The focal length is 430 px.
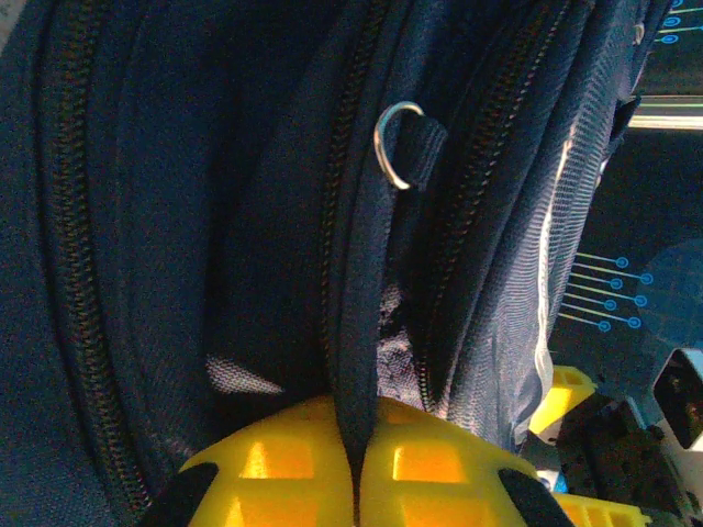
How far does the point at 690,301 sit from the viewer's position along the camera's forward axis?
0.65m

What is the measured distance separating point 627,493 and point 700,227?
1.952ft

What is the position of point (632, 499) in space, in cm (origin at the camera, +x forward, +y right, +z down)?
(24.1, 16.0, 13.4)

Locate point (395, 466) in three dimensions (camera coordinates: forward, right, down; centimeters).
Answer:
(6.6, 0.7, 3.1)

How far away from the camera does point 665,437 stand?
244 mm

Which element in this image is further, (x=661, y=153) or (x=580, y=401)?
(x=661, y=153)

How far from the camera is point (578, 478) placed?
0.910ft

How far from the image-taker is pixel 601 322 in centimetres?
71.9

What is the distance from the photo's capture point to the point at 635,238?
70.6cm

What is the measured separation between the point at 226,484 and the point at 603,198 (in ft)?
2.74

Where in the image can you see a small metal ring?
(398,143)

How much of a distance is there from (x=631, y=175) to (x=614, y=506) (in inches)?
26.50

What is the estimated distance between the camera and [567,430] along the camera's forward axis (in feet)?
0.97

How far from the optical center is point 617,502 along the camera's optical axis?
249 mm

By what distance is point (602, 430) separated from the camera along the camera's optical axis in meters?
0.28

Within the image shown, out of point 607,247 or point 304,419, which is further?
point 607,247

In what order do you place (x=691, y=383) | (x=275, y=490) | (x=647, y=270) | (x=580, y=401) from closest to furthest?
(x=275, y=490), (x=691, y=383), (x=580, y=401), (x=647, y=270)
